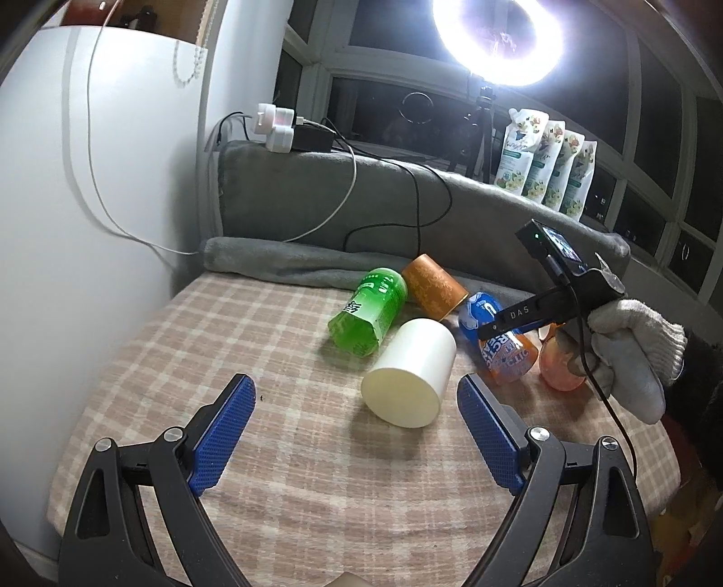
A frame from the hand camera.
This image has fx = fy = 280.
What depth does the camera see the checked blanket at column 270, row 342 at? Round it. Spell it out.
Twelve inches.
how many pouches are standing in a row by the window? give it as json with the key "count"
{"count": 4}
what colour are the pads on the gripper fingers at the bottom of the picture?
the pads on the gripper fingers are blue.
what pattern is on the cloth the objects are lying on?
a checked plaid pattern
